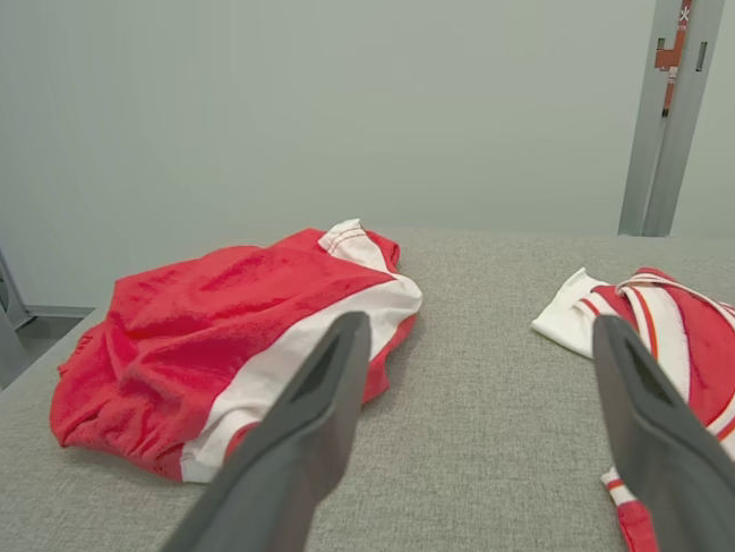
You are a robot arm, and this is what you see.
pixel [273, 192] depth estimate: 32.2 inches
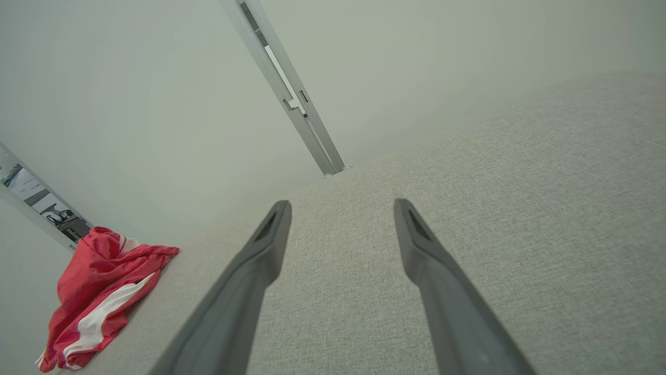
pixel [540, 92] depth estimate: 15.6 inches
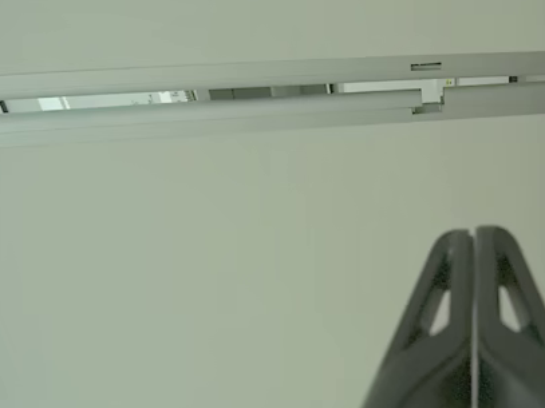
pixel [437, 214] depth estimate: 32.6 inches
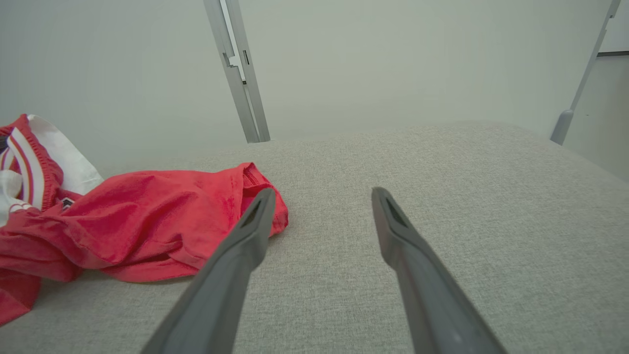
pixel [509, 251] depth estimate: 7.9 inches
